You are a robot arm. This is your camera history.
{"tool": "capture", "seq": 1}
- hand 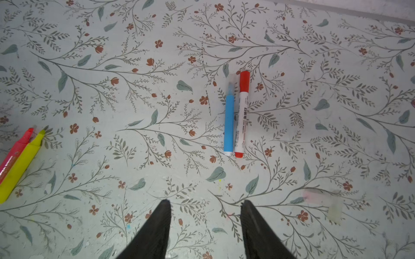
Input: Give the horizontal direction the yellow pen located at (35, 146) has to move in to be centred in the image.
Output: Right.
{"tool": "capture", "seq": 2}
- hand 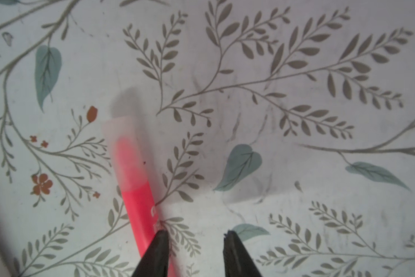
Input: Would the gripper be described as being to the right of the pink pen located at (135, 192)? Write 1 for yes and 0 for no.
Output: 1
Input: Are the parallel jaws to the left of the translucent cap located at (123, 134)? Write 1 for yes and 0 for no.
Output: 0
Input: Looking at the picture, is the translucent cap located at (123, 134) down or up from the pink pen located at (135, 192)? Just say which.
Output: Up.
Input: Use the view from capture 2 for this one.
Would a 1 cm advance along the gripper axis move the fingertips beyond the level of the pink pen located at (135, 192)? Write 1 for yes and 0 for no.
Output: 0
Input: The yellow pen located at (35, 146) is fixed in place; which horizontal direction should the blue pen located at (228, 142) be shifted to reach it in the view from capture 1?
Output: Left.
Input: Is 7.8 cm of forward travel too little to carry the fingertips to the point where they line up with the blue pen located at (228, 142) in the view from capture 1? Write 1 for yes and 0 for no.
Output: 1
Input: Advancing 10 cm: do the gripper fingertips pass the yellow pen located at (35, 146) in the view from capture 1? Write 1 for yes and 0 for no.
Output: 0
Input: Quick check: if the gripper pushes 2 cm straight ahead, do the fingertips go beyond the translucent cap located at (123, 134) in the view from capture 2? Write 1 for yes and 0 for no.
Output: 0
